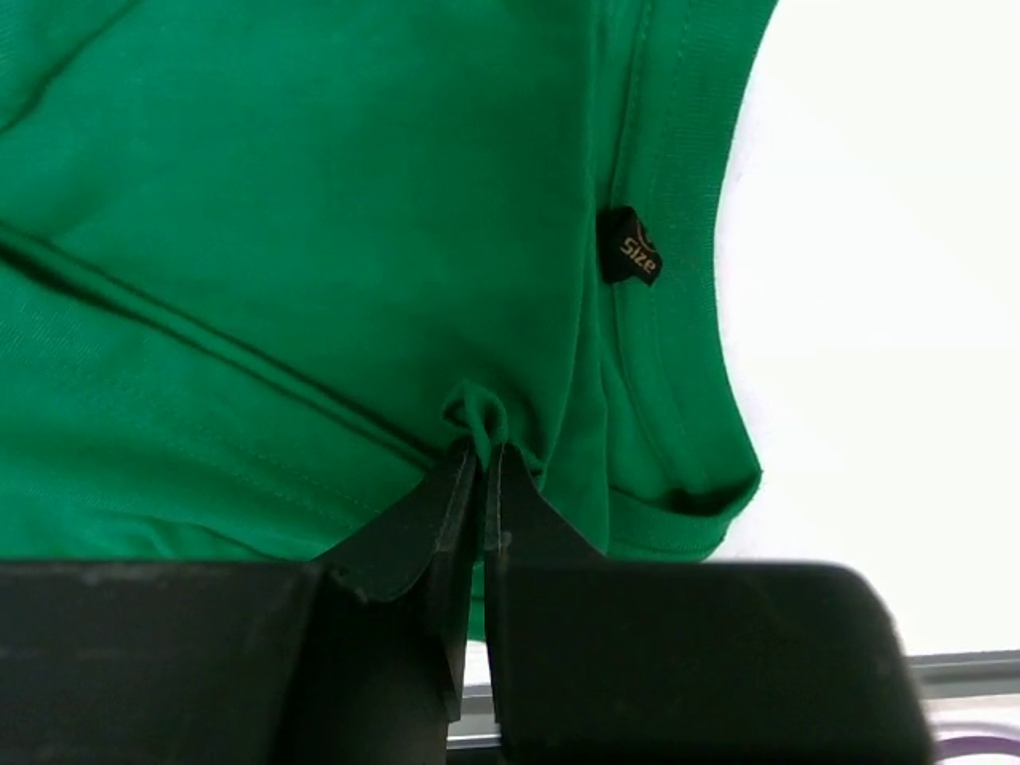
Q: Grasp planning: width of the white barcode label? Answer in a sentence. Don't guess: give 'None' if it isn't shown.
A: None
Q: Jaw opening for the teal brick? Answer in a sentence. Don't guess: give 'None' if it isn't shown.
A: None
